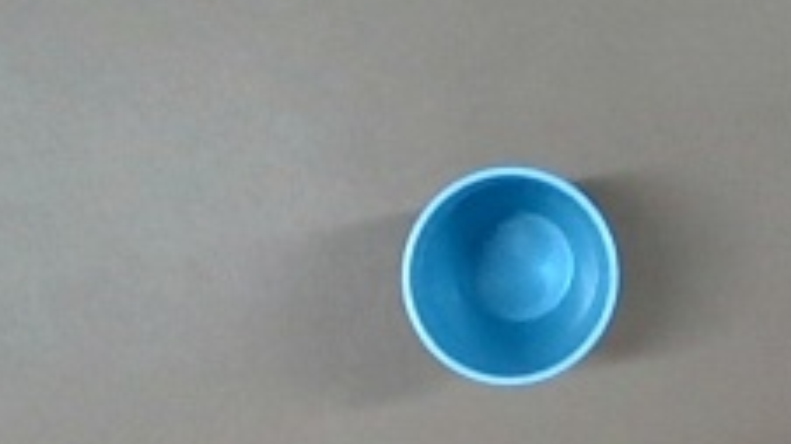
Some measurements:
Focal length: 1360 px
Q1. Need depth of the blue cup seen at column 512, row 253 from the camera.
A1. It's about 576 millimetres away.

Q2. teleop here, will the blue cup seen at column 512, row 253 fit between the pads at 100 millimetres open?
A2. yes

